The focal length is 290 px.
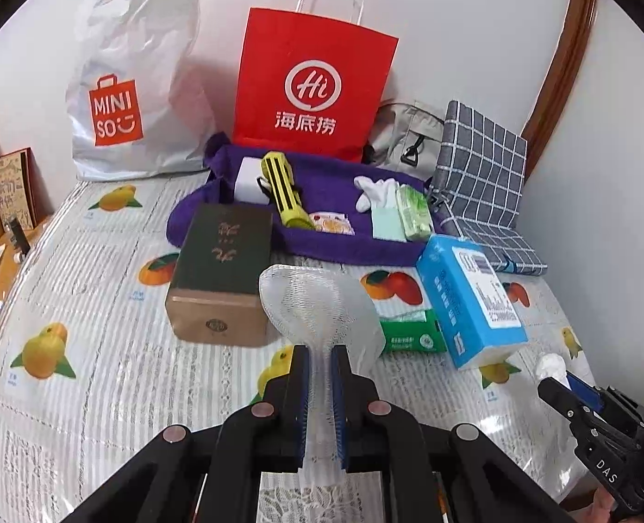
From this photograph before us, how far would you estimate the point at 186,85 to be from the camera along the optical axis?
299mm

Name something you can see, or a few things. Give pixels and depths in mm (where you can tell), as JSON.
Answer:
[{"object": "red bag", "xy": [313, 85], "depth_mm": 374}, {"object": "blue tissue pack", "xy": [466, 298], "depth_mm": 268}, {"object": "fruit-print bedcover", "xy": [91, 353], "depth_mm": 183}, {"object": "purple fabric tray", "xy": [179, 221], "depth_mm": 279}, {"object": "white mesh pouch", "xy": [318, 307]}, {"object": "dark box", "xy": [225, 260], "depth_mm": 217}]

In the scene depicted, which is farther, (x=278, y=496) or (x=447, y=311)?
(x=447, y=311)

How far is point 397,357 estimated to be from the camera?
265mm

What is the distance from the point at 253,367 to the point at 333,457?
0.10 m

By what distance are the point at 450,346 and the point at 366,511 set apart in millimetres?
192

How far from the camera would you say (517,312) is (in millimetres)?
365

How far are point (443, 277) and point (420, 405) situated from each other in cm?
14.6

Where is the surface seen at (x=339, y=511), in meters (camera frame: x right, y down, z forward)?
(0.014, 0.185, 0.150)

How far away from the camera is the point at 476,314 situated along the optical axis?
25.4cm

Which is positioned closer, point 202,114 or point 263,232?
point 263,232

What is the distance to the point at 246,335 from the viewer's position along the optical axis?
0.22 meters

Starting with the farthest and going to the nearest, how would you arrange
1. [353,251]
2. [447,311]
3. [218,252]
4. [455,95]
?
[455,95] > [353,251] > [447,311] > [218,252]

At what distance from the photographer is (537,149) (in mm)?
568

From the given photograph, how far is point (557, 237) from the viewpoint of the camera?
0.54m

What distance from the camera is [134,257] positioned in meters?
0.27

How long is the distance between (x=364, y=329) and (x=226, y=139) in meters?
0.41

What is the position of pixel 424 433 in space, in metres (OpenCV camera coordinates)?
(0.030, 0.049, 0.068)
